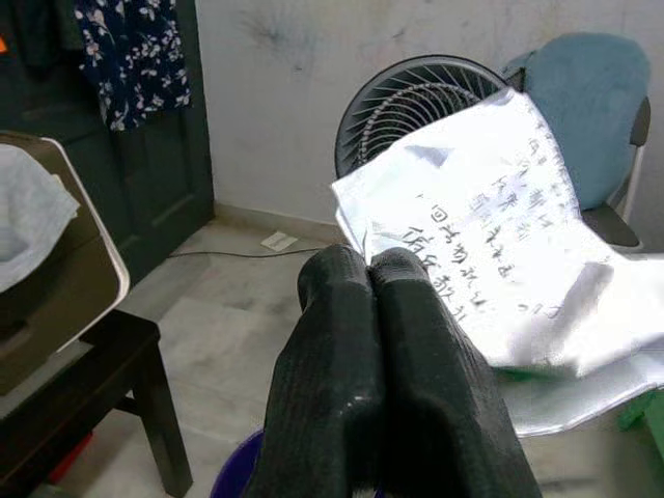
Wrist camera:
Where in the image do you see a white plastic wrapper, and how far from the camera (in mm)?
488,260, 123 mm

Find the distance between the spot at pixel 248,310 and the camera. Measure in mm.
1163

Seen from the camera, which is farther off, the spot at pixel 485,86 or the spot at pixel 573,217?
spot at pixel 485,86

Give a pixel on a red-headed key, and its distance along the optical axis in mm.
Not in the image

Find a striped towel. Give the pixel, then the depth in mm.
Not visible

